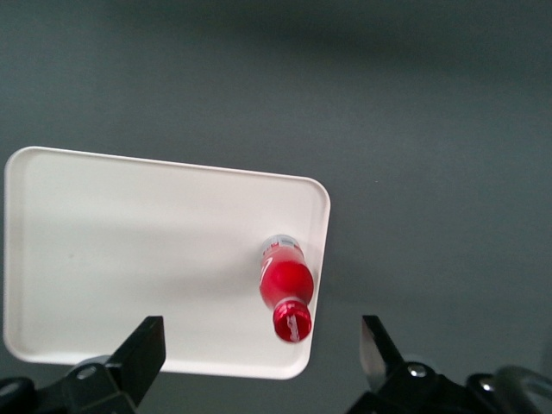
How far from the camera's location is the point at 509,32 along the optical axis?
1.342ft

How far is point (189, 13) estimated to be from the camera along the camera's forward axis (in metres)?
0.379

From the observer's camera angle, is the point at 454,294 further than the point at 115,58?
Yes

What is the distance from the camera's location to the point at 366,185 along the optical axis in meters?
0.421

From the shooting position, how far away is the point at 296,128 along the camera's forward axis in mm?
406

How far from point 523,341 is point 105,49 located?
669mm

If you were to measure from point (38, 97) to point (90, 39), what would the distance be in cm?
9.0

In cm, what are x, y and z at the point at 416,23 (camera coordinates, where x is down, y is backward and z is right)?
(-22.3, -39.9, 16.5)

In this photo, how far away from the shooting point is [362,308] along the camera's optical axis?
0.443 m

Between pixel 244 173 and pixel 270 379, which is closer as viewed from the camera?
pixel 244 173

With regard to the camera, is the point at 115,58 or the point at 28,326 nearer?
the point at 115,58

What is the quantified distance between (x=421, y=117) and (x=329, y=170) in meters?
0.133

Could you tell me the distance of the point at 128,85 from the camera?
38.5 centimetres

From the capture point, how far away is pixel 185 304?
425 mm

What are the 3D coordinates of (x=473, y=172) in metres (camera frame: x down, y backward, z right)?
(-0.045, -0.430, 0.251)

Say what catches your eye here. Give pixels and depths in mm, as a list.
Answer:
- tray [130, 258]: 411 mm
- coke bottle [286, 285]: 280 mm

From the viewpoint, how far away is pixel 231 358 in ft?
1.439

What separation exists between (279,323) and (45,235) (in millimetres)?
327
